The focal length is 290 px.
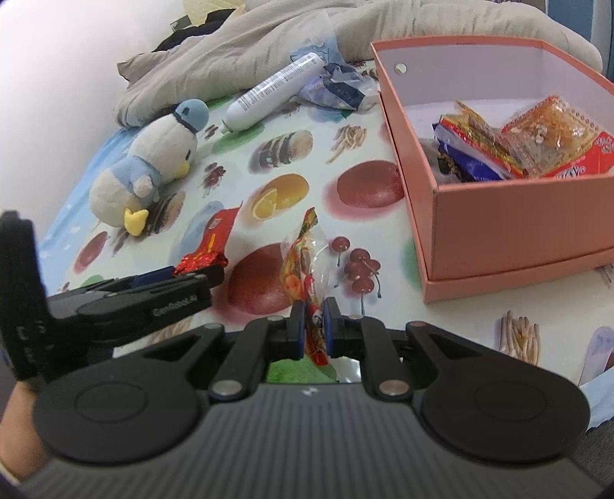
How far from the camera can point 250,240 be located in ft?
1.037

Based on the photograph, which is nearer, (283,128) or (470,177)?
(470,177)

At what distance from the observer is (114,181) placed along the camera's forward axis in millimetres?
350

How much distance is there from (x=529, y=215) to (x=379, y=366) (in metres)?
0.131

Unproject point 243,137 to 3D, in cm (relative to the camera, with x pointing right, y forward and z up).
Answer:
(-12.4, 48.7, 18.2)

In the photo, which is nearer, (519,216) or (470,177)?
(519,216)

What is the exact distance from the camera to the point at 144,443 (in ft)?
0.112

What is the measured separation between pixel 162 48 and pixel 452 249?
1.763 metres

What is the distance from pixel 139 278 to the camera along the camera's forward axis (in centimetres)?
21.9

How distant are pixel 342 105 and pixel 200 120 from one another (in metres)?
0.242

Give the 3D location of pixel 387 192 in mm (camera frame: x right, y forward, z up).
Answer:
(84, 305, 50)

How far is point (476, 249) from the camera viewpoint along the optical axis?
15.5 centimetres

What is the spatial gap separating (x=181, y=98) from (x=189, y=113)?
0.339 m

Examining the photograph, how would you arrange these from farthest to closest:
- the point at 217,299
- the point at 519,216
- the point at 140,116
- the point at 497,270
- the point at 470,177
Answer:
1. the point at 140,116
2. the point at 217,299
3. the point at 470,177
4. the point at 497,270
5. the point at 519,216

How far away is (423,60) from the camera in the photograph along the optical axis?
343mm

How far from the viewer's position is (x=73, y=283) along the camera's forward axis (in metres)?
0.379

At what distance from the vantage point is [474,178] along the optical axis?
0.749 ft

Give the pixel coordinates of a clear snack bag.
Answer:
(307, 264)

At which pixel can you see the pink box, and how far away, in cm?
(519,230), 13.7 cm
